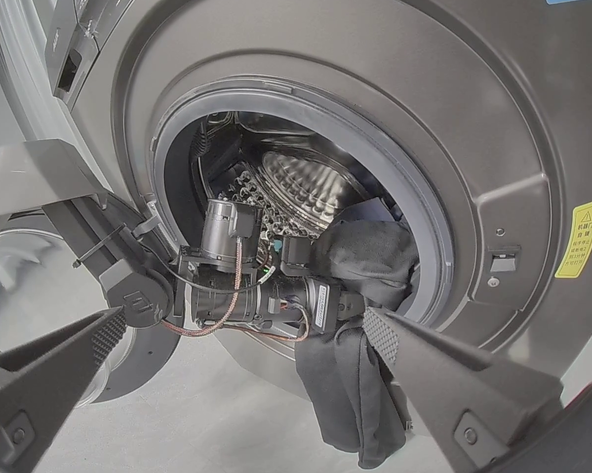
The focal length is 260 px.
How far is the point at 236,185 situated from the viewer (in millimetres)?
564

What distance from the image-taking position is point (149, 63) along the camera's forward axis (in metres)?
0.162

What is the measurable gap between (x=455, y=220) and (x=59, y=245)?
1.428ft

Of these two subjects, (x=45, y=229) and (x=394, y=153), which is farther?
(x=45, y=229)

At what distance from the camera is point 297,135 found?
1.537ft

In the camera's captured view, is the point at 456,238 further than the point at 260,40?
Yes

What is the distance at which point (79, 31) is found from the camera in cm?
14.0

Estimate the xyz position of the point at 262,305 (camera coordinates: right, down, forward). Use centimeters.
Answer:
(-3.1, 6.7, 25.2)

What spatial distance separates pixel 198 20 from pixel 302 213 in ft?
1.648

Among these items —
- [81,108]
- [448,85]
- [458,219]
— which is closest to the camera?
[448,85]

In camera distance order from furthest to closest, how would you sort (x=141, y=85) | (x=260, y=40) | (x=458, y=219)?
(x=141, y=85), (x=458, y=219), (x=260, y=40)

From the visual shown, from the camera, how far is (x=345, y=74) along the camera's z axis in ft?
0.388

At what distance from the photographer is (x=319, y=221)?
60.7 centimetres

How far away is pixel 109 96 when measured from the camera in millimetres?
196

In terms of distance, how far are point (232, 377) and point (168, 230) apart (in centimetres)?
41.5

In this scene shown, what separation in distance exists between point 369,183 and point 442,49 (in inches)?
15.13

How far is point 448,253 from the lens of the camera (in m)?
0.158

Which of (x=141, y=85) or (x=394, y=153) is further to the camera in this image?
(x=141, y=85)

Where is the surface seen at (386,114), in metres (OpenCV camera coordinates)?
(0.050, -0.061, 0.124)

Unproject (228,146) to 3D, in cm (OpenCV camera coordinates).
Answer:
(-13.7, -18.7, 49.9)

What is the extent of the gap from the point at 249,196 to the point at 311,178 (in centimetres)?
14.7

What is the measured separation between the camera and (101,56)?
15.9cm

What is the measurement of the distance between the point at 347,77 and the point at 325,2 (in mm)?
40
